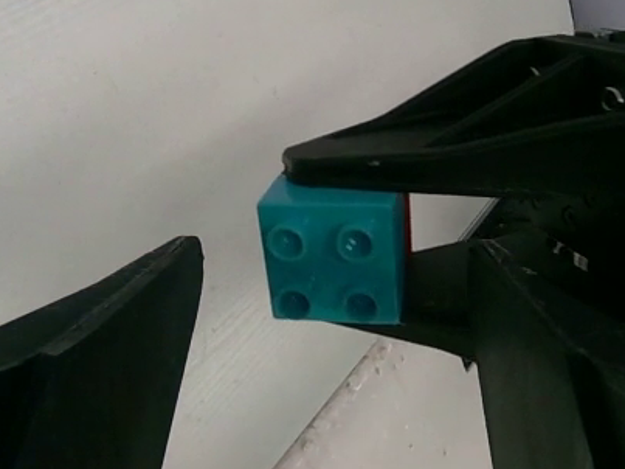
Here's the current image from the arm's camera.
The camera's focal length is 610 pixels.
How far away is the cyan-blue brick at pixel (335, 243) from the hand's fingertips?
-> 1.3 centimeters.
